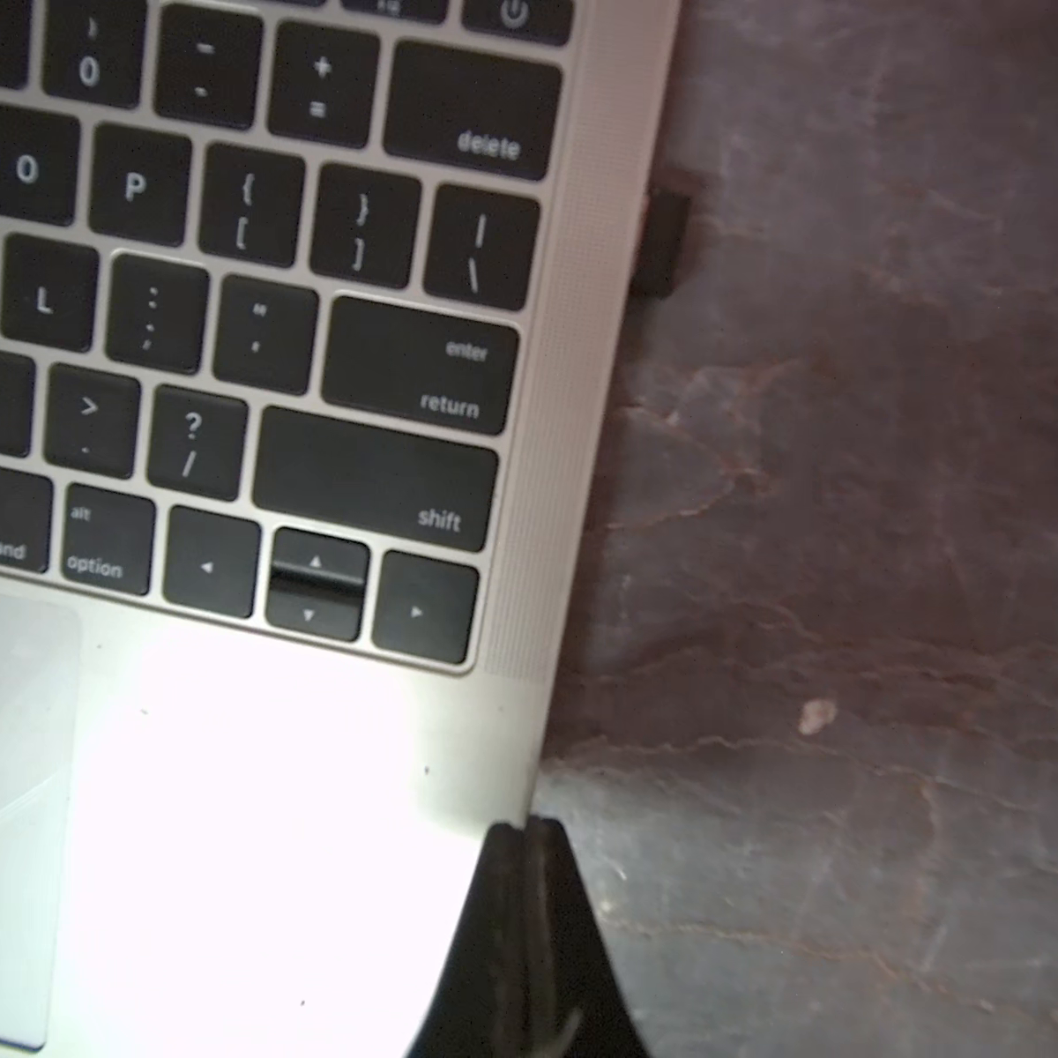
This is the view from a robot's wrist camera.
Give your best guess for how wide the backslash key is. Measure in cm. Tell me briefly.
1.6 cm, roughly.
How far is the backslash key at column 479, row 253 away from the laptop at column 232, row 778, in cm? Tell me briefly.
Around 9.3 cm.
